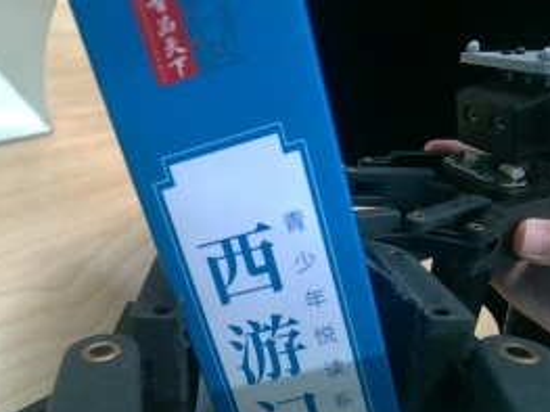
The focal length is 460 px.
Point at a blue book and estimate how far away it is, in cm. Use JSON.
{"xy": [208, 70], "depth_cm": 6.5}
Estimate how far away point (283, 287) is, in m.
0.074
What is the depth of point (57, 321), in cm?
20.9
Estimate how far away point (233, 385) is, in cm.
8.0
